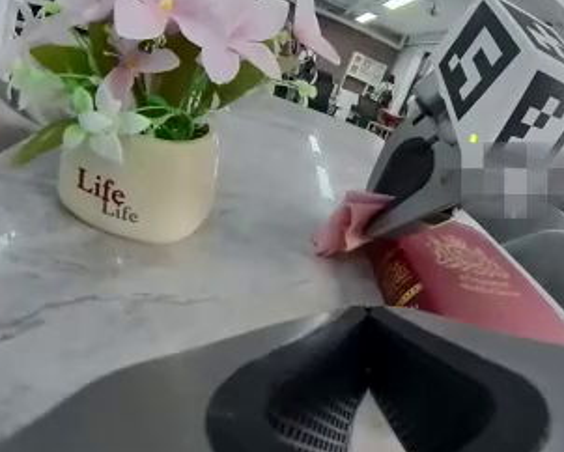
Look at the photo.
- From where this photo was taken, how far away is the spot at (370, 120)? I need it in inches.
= 163.8
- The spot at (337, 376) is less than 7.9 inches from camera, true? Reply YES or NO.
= YES
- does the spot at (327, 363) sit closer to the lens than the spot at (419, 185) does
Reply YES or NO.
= YES
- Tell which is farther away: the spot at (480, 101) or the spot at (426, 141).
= spot at (426, 141)
